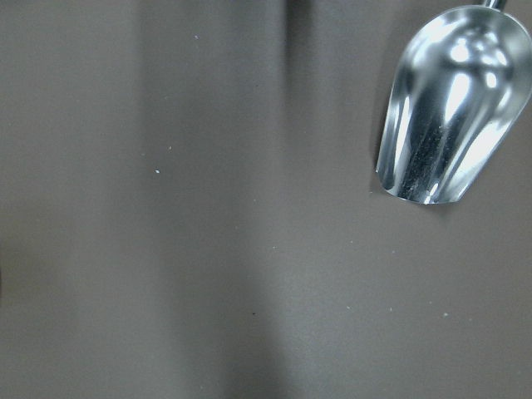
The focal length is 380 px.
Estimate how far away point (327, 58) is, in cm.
31.6
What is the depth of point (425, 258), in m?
0.32
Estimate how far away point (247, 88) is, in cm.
32.1
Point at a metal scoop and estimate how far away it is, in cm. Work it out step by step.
Pixel: (462, 89)
Edges: (399, 65), (504, 135)
Apparent size = √((504 - 399)² + (135 - 65)²) = 126 px
Physical size ≈ 9.7 cm
Depth = focal length × physical size / apparent size = 380 × 9.7 / 126 = 29.3 cm
